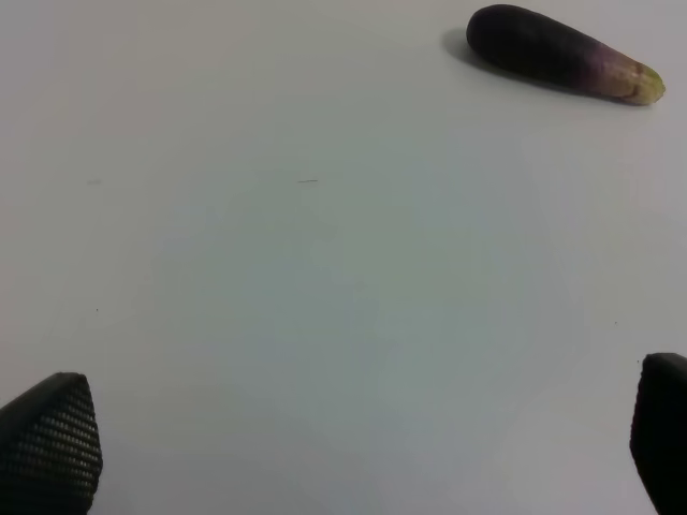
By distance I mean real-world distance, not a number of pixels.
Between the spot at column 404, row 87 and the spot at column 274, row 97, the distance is 10.1 cm.
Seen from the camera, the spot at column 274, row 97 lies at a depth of 49.8 cm.
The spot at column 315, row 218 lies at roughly 43.9 cm from the camera.
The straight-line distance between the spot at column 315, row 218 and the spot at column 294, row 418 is 13.9 cm.
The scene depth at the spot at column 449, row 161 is 47.4 cm.
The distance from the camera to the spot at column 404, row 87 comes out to 51.2 cm.
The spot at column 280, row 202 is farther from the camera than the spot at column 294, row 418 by 8.2 cm.
